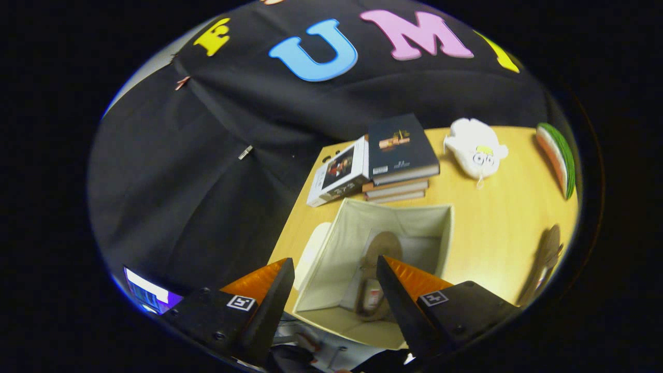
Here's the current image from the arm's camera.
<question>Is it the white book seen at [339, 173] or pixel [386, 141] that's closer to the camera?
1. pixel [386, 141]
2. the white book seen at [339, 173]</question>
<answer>1</answer>
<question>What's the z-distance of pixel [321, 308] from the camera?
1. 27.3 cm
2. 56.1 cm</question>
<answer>1</answer>
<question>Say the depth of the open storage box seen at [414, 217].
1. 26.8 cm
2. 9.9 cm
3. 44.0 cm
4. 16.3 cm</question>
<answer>1</answer>
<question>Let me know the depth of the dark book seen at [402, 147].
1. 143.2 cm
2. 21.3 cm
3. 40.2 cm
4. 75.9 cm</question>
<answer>3</answer>
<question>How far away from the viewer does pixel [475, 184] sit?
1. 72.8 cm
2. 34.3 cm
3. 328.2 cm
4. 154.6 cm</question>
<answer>2</answer>
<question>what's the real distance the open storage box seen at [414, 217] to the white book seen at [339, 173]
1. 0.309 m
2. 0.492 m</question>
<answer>1</answer>
